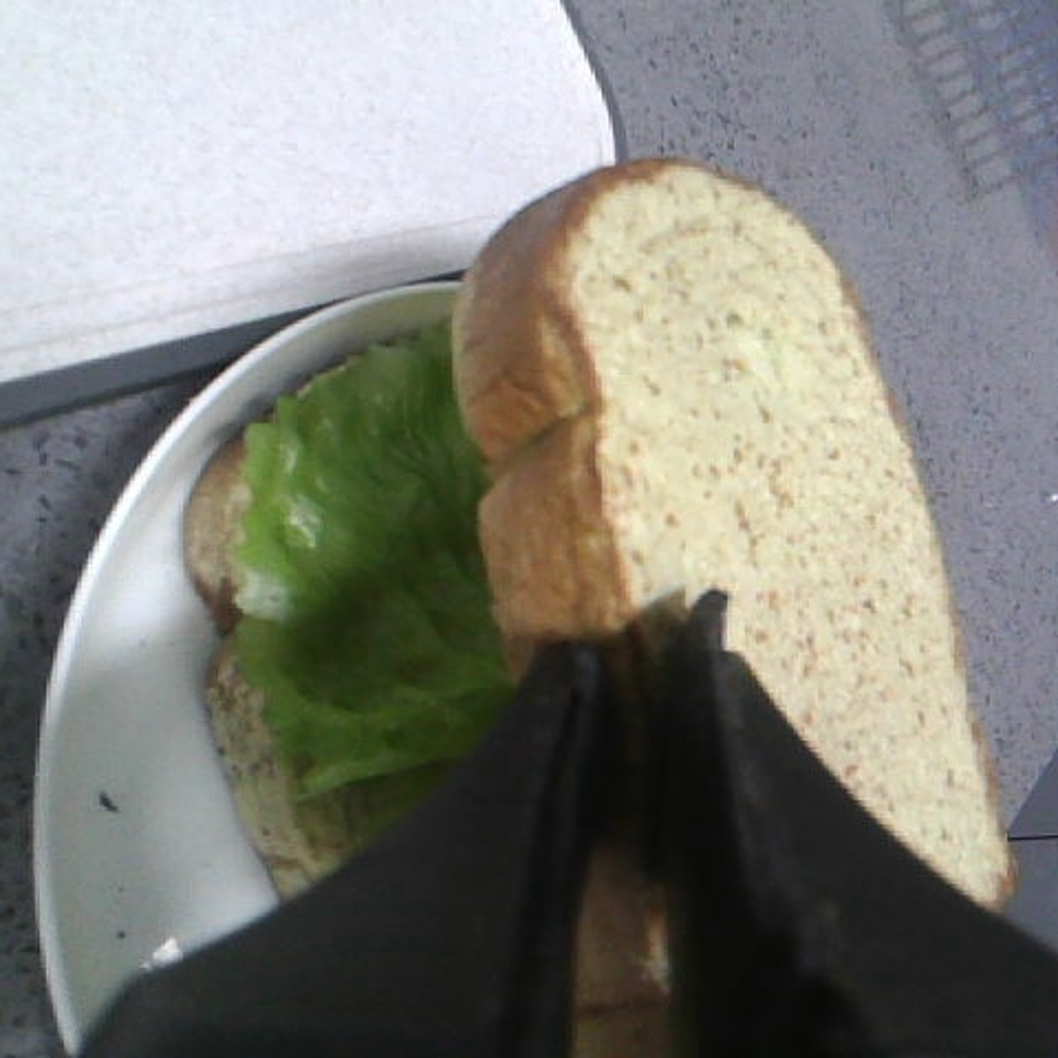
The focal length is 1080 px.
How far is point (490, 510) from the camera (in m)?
0.13
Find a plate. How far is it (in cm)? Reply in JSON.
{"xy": [148, 871], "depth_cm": 15.7}
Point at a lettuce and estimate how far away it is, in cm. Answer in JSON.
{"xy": [369, 638], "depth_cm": 16.5}
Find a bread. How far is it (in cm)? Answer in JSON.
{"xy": [682, 417], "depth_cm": 14.2}
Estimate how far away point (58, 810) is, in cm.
14.0
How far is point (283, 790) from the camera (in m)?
0.16
